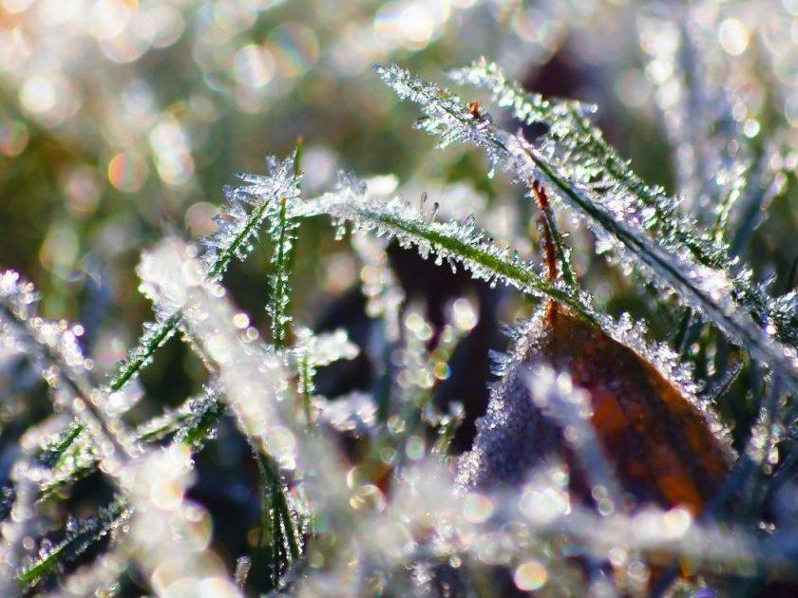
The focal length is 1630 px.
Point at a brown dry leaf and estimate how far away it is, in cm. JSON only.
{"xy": [620, 420], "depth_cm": 15.4}
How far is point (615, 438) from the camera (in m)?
0.153
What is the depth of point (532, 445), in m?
0.153
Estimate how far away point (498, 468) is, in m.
0.154
